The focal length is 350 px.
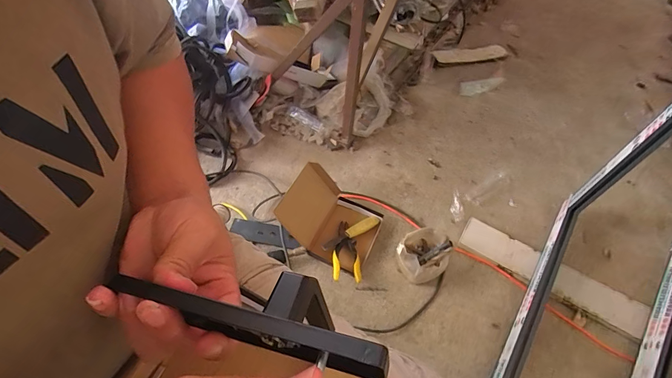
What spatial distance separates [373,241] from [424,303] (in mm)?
205

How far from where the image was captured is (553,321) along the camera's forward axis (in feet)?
2.955

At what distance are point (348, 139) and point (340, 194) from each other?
224mm

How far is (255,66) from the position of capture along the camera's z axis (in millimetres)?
1213

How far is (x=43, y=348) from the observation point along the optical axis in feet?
0.844

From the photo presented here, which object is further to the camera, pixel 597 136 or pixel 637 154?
pixel 597 136

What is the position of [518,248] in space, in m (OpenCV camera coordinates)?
(0.511, 0.165, 0.992)

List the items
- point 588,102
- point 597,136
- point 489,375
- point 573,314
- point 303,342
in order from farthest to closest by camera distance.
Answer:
point 588,102, point 597,136, point 573,314, point 489,375, point 303,342

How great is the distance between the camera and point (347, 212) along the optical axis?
1.030 metres

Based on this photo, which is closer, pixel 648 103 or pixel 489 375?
pixel 489 375

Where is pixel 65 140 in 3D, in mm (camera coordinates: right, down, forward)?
(-175, -31, 229)

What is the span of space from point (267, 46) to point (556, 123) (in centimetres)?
115.1

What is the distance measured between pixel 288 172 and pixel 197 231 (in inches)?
34.42

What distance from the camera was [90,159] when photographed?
0.251 meters

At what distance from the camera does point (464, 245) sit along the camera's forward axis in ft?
3.281

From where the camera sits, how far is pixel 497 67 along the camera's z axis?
1.496 meters

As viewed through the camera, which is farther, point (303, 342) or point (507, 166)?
point (507, 166)

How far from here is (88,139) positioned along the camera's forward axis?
0.245m

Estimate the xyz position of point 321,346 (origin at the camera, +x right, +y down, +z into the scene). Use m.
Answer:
(-0.008, 0.080, 0.180)

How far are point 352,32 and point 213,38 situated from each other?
70.5 centimetres

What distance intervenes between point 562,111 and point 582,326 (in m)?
0.879

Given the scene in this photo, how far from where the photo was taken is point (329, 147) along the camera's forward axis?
120.4cm

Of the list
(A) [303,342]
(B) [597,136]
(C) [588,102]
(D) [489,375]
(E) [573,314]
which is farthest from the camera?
(C) [588,102]
